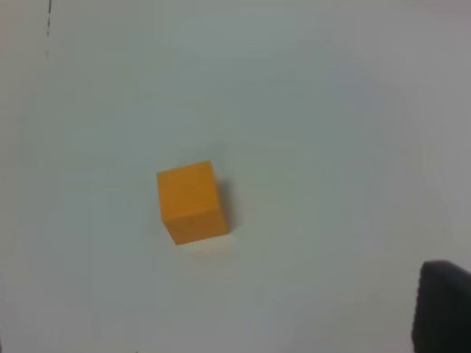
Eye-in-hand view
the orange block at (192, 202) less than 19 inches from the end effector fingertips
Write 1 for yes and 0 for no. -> 1
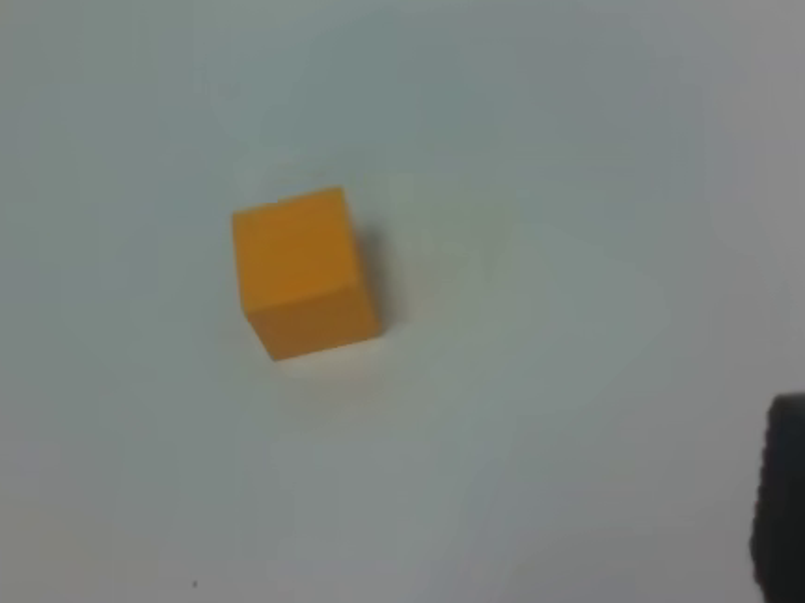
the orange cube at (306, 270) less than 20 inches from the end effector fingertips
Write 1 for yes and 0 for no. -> 1
